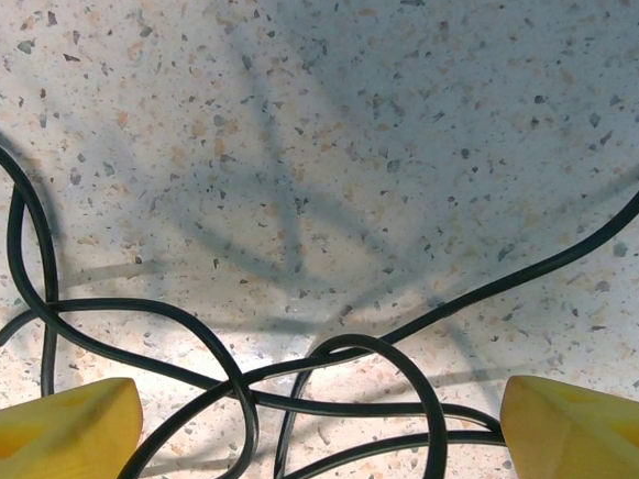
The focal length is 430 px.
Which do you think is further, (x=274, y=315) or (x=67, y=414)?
(x=274, y=315)

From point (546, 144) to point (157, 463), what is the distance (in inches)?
5.63

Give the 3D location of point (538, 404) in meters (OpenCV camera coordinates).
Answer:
(0.041, 0.031, 0.080)

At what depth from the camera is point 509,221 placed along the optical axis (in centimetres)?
11.0

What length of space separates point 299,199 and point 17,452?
0.249 feet

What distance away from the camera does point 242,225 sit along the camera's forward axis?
0.375 ft

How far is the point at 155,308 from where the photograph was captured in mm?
117

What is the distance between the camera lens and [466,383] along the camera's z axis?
0.120 meters

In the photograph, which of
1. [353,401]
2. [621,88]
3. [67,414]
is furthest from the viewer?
[353,401]

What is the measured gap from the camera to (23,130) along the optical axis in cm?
11.2

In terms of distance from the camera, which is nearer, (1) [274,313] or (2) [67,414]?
(2) [67,414]

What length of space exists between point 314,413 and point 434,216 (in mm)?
60

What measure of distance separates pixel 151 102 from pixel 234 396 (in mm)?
78

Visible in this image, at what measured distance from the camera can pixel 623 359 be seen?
116mm

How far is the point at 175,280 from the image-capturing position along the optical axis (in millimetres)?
119

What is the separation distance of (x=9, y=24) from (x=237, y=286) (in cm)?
8.8

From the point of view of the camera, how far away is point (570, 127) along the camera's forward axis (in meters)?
0.104

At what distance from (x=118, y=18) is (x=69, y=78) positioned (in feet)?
0.065

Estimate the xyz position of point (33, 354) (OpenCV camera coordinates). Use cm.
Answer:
(-8.5, 3.4, 12.6)

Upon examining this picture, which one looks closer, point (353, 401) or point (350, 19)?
point (350, 19)

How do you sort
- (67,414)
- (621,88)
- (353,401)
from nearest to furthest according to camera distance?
(67,414) → (621,88) → (353,401)

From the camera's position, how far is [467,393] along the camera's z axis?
0.121m

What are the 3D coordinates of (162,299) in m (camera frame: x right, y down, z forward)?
(-0.044, 0.017, 0.120)
